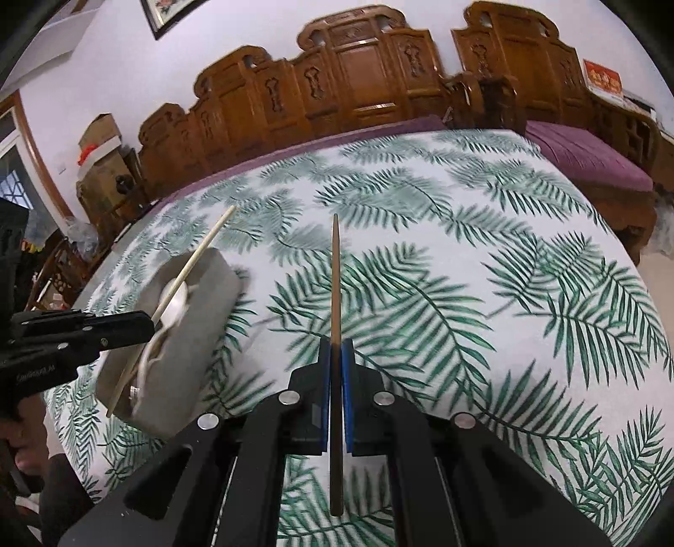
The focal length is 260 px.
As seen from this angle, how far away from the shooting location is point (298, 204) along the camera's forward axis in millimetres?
395

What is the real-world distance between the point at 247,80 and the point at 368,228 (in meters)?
1.347

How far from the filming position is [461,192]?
295mm

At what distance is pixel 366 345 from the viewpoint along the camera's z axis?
0.195m

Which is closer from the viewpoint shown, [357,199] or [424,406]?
[424,406]

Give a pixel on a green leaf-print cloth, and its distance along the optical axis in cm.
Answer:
(463,294), 19.8 cm

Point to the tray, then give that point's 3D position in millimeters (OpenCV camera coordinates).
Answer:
[207,319], at (-125, 35, 230)

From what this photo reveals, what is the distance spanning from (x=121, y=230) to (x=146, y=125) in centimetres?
81.1

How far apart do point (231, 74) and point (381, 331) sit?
5.078 ft

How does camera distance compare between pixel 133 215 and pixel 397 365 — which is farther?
pixel 133 215

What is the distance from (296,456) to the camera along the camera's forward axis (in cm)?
14.8

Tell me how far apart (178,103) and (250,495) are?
1940mm

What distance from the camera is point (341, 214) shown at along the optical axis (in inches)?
13.21

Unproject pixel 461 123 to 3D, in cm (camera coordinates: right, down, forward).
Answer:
(39.9, -50.7, 63.1)

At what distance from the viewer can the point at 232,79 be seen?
100.9 cm

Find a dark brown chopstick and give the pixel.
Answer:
[335, 277]

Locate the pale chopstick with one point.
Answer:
(197, 256)

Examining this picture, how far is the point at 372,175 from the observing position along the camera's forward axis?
0.395m

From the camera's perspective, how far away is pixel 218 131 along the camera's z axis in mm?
1222

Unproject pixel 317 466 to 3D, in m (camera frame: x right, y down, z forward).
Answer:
(-0.012, 0.120, 0.140)

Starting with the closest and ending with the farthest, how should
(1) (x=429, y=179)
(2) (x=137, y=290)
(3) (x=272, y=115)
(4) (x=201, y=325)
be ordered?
(4) (x=201, y=325) < (1) (x=429, y=179) < (2) (x=137, y=290) < (3) (x=272, y=115)
